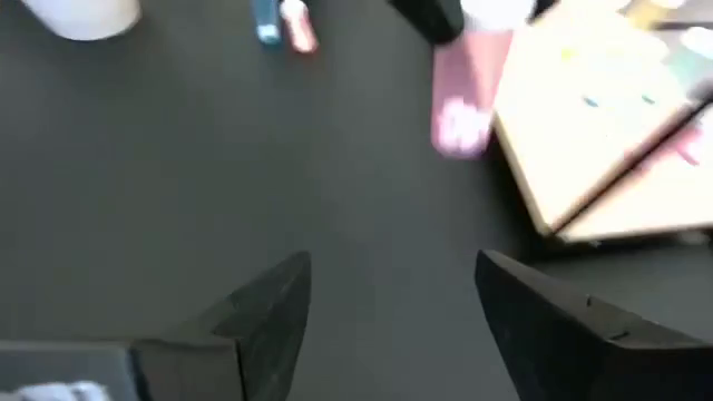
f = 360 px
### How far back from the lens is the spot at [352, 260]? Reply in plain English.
0.287 m from the camera.

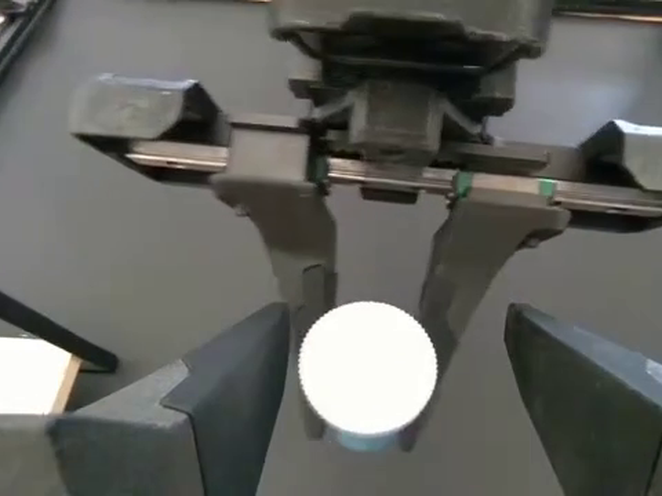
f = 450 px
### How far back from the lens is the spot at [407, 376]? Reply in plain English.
0.088 m from the camera.

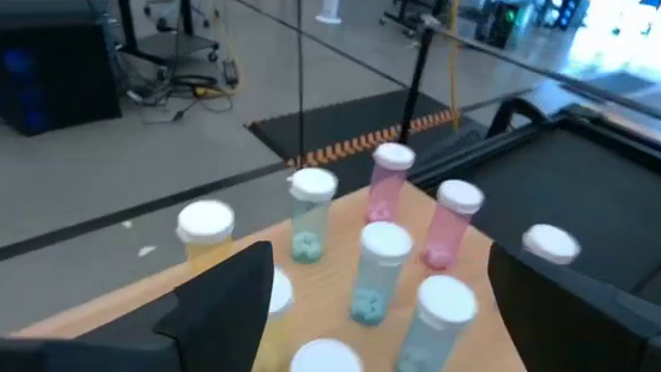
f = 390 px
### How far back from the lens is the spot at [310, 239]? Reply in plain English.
0.253 m from the camera.

